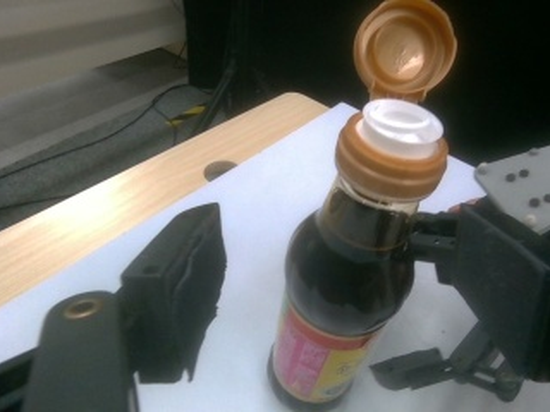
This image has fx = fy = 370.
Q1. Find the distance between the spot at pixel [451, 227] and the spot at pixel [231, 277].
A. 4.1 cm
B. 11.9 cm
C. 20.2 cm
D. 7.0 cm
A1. C. 20.2 cm

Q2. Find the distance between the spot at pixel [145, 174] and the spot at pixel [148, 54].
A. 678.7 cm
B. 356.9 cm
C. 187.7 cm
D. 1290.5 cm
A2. C. 187.7 cm

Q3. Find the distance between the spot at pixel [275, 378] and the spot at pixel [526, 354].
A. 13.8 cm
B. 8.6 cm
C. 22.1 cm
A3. C. 22.1 cm

